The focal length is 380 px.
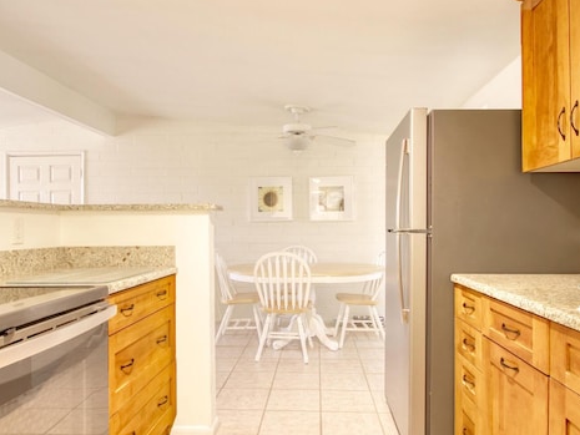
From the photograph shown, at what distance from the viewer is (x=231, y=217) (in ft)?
14.4

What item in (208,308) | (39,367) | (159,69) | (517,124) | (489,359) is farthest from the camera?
(159,69)

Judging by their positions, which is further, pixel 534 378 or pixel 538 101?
pixel 538 101

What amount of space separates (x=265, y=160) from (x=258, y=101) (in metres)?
0.97

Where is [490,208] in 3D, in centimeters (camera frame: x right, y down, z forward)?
(88, -4, 164)

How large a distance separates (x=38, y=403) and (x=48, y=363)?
10cm

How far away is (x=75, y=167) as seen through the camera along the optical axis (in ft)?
14.5

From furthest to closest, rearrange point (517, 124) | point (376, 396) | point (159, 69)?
point (159, 69) → point (376, 396) → point (517, 124)

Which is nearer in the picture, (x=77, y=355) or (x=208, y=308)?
(x=77, y=355)

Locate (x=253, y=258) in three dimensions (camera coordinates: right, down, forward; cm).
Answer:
(-42, 48, 437)

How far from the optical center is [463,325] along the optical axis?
157 centimetres

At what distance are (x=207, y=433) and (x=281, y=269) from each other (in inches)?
60.3

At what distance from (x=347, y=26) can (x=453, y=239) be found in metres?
1.32

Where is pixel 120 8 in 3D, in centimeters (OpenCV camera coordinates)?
(-91, -113, 207)

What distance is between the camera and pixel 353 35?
87.0 inches

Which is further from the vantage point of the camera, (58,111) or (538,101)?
(58,111)

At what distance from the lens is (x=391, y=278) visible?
6.85 ft

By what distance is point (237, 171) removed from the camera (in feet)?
14.5

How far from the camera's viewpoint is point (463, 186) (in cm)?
164

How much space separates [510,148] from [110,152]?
416 centimetres

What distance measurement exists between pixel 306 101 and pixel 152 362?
256cm

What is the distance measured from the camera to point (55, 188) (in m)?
4.39

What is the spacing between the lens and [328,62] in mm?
2613
